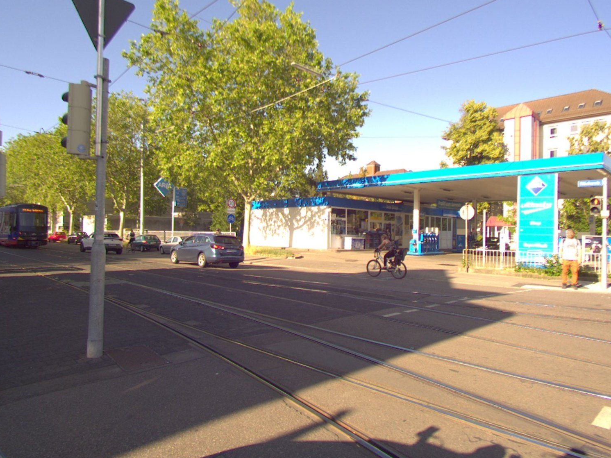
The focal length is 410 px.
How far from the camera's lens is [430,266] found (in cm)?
2089

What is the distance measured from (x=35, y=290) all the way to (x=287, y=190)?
5759 centimetres

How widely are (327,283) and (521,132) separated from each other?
173 feet

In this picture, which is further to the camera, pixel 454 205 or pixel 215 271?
pixel 454 205

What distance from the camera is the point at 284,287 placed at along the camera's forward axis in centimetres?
1142

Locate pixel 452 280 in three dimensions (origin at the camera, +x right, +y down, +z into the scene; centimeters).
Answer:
(532, 183, 1508)

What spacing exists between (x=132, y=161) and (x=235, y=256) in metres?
35.5

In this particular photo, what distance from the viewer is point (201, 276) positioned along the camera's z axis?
13.9m

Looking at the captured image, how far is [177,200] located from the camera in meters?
40.1

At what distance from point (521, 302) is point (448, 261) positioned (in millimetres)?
14619

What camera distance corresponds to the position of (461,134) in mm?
58393

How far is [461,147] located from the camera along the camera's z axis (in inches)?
2199

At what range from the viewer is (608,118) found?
173 feet

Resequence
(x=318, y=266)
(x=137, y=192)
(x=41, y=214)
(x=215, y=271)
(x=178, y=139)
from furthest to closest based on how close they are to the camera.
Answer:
1. (x=137, y=192)
2. (x=41, y=214)
3. (x=178, y=139)
4. (x=318, y=266)
5. (x=215, y=271)

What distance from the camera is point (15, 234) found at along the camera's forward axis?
97.0ft

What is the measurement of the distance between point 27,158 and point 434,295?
53631mm

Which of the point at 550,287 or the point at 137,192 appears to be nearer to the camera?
the point at 550,287

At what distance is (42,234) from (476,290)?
30.7 metres

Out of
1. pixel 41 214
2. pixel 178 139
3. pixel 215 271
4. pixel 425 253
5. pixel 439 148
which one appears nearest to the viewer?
pixel 215 271

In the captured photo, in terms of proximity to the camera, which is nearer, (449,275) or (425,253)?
(449,275)

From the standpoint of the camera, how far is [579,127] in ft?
162

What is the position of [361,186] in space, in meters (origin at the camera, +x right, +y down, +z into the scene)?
(3.79, -2.82, 27.80)

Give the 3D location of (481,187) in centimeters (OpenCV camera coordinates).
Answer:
(1166, -267, 2759)
